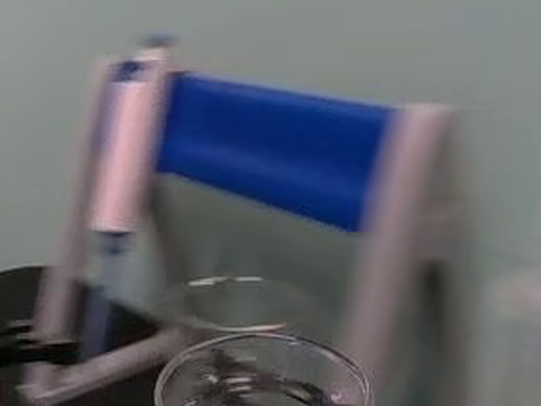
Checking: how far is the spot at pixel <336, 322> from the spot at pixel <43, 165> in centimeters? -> About 44.4 cm.
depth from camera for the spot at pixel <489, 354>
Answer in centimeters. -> The depth is 39.3 cm.
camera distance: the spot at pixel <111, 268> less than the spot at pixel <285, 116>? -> no
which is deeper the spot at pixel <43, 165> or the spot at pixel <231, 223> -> I think the spot at pixel <43, 165>.
